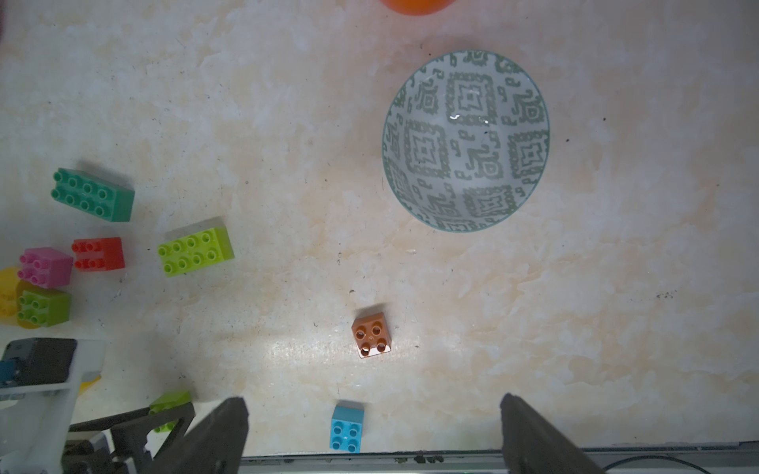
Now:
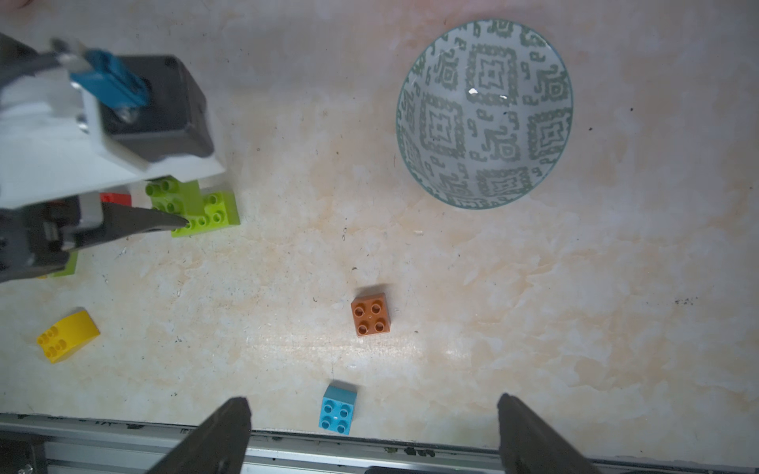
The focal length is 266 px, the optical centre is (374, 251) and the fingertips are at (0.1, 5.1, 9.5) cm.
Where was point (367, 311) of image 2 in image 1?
[367, 333]
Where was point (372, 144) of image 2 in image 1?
[359, 169]
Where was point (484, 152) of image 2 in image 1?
[469, 170]
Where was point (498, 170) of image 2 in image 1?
[483, 187]
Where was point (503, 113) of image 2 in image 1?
[484, 133]
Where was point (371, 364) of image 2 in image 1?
[376, 382]
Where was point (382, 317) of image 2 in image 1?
[382, 337]
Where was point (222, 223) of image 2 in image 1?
[217, 259]
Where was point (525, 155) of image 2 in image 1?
[508, 173]
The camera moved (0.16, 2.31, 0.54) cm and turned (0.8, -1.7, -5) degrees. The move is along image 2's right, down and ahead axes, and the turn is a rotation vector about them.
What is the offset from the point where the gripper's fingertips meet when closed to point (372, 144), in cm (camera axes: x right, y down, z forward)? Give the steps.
In image 1: (359, 169)
Lens distortion: small
Corrected for the turn = (359, 169) rotated by (-0.8, 1.7, 5) degrees = (374, 172)
Parallax in y = 172 - 144 = 28 px
Pixels from centre = 172 - 251 = -79 px
Depth = (focal length · move down - pixels from centre · move ahead) / parallax = (266 · 2.31 - (-79) · 0.54) / 28 = (614.46 - (-42.66)) / 28 = 657.12 / 28 = 23.5 cm
Right of the camera ≈ -0.2 cm
Down from the camera ≈ -8.8 cm
From the fingertips = (right, down, depth) - fingertips = (-0.2, -8.8, 23.5) - (0.1, 5.1, 9.5) = (-0.3, -13.9, 14.0) cm
Between the fingers? no
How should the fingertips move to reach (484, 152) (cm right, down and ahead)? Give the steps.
In image 1: (469, 170)
Lens distortion: small
Corrected for the turn = (469, 170) rotated by (-0.8, 1.7, 5) degrees = (484, 182)
Parallax in y = 182 - 152 = 30 px
Pixels from centre = 182 - 251 = -69 px
Depth = (focal length · move down - pixels from centre · move ahead) / parallax = (266 · 2.31 - (-69) · 0.54) / 30 = (614.46 - (-37.26)) / 30 = 651.72 / 30 = 21.7 cm
Right of the camera ≈ 9.0 cm
Down from the camera ≈ -7.5 cm
From the fingertips = (right, down, depth) - fingertips = (9.0, -7.5, 21.7) - (0.1, 5.1, 9.5) = (8.9, -12.6, 12.2) cm
Between the fingers? no
